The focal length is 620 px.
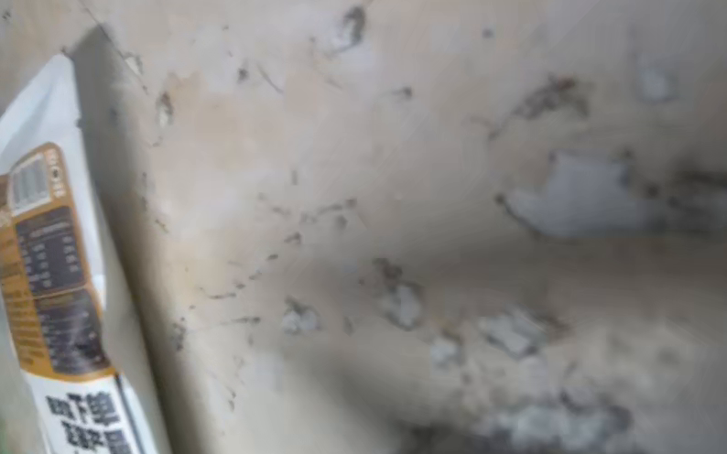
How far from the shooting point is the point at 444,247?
90mm

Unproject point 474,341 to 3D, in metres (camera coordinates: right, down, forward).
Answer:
(0.013, 0.014, 0.090)

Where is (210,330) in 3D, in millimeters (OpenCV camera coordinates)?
(-33, 21, 131)

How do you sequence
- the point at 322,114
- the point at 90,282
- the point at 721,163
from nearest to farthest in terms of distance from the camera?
1. the point at 721,163
2. the point at 322,114
3. the point at 90,282

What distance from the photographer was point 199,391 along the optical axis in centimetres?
13.8

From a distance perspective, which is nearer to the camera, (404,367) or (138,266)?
(404,367)

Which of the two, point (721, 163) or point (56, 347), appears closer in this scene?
point (721, 163)

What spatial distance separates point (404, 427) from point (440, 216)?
33mm

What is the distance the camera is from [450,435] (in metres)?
0.096

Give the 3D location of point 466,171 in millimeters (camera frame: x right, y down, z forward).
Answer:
(12, -7, 85)

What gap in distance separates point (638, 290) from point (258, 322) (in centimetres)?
6.5

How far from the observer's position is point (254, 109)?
0.107 meters

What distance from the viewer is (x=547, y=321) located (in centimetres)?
8.3

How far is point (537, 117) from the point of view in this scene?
0.255 feet

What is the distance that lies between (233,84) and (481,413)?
0.207 ft

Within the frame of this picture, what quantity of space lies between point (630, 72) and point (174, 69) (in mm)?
81

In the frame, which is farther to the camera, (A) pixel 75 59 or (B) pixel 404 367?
(A) pixel 75 59

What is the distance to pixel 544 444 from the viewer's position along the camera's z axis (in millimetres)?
87

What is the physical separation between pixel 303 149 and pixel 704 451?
0.196ft

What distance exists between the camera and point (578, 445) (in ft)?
0.276

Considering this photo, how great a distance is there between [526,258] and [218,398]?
0.078 m

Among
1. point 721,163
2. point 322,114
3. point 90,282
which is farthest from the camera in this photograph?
point 90,282

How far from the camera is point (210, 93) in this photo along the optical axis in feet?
0.375
